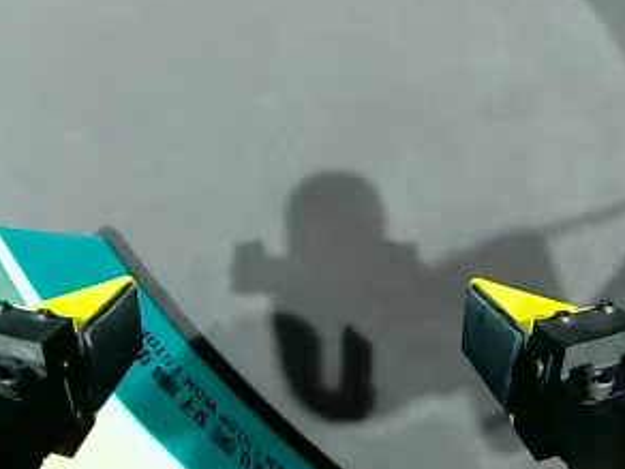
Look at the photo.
Pixel column 50, row 386 closer than pixel column 317, row 405? Yes or no? Answer: yes
In this picture, how far from the camera is pixel column 275, row 249? A rough figure will do. Tell me briefly. Answer: 33 cm from the camera.
need distance pixel column 50, row 386 to pixel column 317, row 405
A rough figure will do. Tell me briefly. Answer: 28 cm
What is the distance between the camera and pixel column 277, row 16? A rough figure will do. Tell me briefly. Answer: It's 33 cm away.
distance from camera to pixel column 22, row 180? A rough figure will do. Tell me briefly. Answer: The camera is 32 cm from pixel column 22, row 180.
Estimate the distance from the camera to pixel column 343, row 463. A rough figure will do. Tell me briefly. Answer: It's roughly 33 cm from the lens.
Please determine how far apart pixel column 129, row 230 and pixel column 343, row 463 are. A rough figure will do. Tell me briefly. Answer: I get 24 cm.
